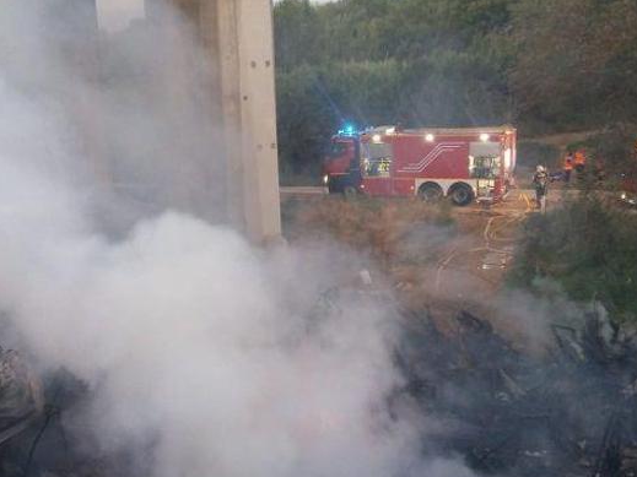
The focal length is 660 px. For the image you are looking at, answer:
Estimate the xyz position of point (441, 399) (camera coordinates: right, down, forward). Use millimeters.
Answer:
(1111, 1469, 6117)

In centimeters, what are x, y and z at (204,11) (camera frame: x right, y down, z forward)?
(-143, -282, 824)

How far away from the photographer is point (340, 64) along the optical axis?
32.1 m

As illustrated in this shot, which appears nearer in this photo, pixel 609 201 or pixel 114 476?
pixel 114 476

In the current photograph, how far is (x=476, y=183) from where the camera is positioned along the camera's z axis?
17.0 metres

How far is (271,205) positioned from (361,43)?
3088cm

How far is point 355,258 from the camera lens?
11002 mm

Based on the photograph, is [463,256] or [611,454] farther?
[463,256]

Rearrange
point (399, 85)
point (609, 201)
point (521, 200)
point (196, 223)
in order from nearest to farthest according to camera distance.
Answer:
point (196, 223), point (609, 201), point (521, 200), point (399, 85)

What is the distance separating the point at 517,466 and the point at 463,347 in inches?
83.9

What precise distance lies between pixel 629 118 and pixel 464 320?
3.98m

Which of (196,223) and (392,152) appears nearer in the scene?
(196,223)

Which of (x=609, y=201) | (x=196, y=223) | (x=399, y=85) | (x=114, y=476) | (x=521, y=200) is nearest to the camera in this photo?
(x=114, y=476)

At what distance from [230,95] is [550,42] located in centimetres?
460

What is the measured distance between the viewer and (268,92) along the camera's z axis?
8.16 m

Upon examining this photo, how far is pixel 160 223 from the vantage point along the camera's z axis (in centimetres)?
688

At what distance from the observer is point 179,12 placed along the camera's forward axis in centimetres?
860

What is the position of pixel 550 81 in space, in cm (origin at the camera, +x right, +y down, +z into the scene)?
(327, -222, 981)

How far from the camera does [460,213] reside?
1556cm

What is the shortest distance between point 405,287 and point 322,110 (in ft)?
65.6

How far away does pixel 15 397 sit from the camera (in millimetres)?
4801

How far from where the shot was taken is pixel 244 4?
25.7 feet

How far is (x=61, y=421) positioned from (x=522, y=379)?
167 inches
